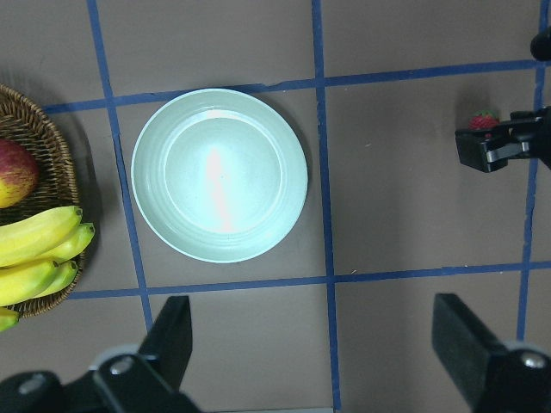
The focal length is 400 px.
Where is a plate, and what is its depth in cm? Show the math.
Location: (219, 174)
Edges: (139, 136), (298, 215)
Apparent size = √((298 − 139)² + (215 − 136)²) = 178 px
True size ≈ 19.5 cm
Distance = focal length × true size ÷ apparent size = 400 × 19.5 ÷ 178 = 43.8 cm
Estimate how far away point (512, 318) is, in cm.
51.0
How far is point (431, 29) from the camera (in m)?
0.43
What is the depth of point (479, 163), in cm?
35.2
